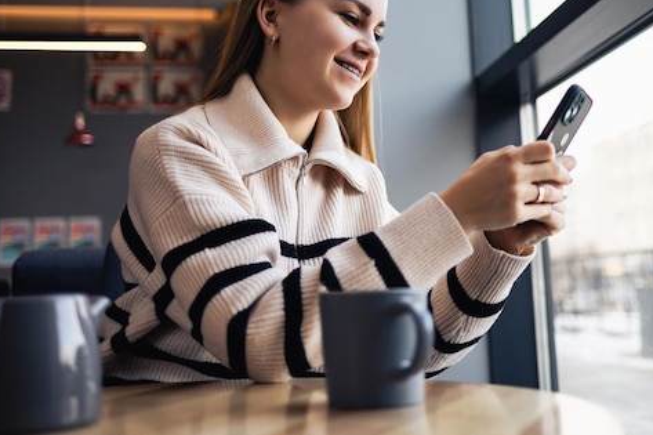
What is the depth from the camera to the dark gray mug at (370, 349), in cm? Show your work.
Edges: (376, 290), (376, 409)
Physical size parallel to the image plane ≈ 9.2 cm
Apparent size = 409 - 290 = 119 px
Focal length ≈ 830 px
Distance from the camera = focal length * physical size / apparent size = 830 * 9.2 / 119 = 64.2 cm
